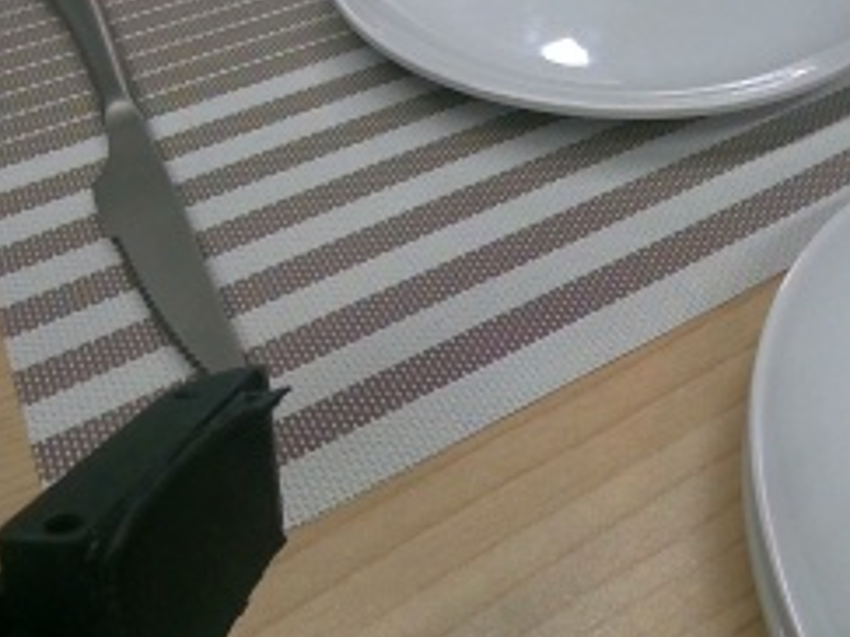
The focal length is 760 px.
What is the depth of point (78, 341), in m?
0.183
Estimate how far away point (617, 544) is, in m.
0.153
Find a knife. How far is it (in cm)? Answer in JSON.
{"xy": [145, 218], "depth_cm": 20.1}
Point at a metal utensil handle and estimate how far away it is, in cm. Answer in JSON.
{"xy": [106, 71], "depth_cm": 23.7}
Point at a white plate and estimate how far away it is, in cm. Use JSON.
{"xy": [575, 26], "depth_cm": 25.5}
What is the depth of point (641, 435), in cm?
16.8
